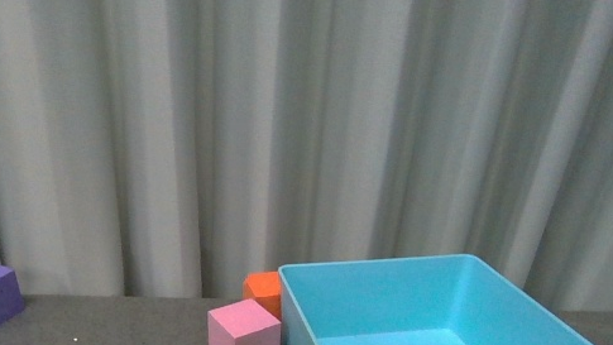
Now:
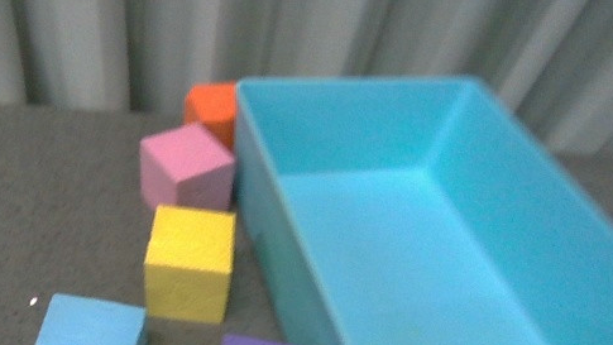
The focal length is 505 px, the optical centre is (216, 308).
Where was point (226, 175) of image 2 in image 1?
[275, 334]
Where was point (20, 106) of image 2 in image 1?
[120, 297]
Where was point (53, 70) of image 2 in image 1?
[146, 270]
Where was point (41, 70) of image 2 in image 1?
[136, 271]
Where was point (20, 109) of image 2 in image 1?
[119, 299]
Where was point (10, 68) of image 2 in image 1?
[115, 271]
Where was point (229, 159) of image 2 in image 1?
[276, 322]
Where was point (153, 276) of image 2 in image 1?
out of view
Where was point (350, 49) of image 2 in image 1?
[373, 242]
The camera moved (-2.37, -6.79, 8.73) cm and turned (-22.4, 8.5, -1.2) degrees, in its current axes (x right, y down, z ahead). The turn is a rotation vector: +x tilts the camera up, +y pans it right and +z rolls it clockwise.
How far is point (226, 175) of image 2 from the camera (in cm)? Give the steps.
In image 1: (275, 334)
Lens distortion: small
Corrected for the turn = (275, 334) rotated by (22.4, -8.5, 1.2) degrees = (202, 130)
Shift in y = 130 - 175 = -45 px
Pixels from centre = 130 - 308 = -178 px
Depth = (focal length * move down - pixels from centre * move ahead) / shift = (505 * (-6.79) - (-178) * 8.73) / (-45) = (-3428.95 - (-1553.94)) / (-45) = -1875.01 / (-45) = 41.7 cm
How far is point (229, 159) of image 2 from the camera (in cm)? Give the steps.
In image 1: (276, 322)
Lens distortion: small
Corrected for the turn = (276, 322) rotated by (22.4, -8.5, 1.2) degrees = (203, 117)
Shift in y = 117 - 159 = -42 px
Pixels from centre = 117 - 308 = -191 px
Depth = (focal length * move down - pixels from centre * move ahead) / shift = (505 * (-6.79) - (-191) * 8.73) / (-42) = (-3428.95 - (-1667.43)) / (-42) = -1761.52 / (-42) = 41.9 cm
